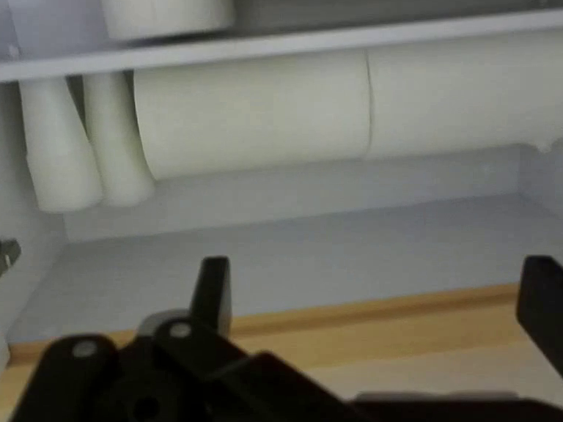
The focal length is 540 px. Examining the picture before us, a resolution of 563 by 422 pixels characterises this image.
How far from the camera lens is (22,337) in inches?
25.65

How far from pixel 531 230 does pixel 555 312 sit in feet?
2.246

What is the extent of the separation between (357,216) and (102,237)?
0.412 m

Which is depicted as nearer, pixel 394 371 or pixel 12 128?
pixel 394 371

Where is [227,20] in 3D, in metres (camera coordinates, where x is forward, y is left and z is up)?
(0.652, 0.065, 0.229)

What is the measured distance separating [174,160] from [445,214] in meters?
0.424

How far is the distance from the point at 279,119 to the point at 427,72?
186mm

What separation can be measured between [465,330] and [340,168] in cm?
33.0

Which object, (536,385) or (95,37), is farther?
(95,37)

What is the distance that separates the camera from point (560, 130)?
28.23 inches

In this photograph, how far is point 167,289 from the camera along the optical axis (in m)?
0.717

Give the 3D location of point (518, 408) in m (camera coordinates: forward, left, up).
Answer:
(0.095, -0.042, -0.035)

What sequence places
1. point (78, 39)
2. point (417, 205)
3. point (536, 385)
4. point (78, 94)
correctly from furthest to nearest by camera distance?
point (417, 205) > point (78, 39) > point (78, 94) > point (536, 385)

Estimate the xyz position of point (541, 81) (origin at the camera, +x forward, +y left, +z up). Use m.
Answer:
(0.671, -0.320, 0.159)

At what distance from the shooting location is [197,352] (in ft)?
0.351

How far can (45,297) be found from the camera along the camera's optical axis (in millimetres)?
730

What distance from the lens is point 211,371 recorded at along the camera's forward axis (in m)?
0.098

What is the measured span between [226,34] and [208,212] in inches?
11.40

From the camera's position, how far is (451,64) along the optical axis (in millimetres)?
653

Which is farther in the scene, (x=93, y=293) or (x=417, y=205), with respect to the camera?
(x=417, y=205)

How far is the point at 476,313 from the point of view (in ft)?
2.024

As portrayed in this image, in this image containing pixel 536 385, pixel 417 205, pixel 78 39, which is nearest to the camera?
pixel 536 385

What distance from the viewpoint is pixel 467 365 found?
584mm
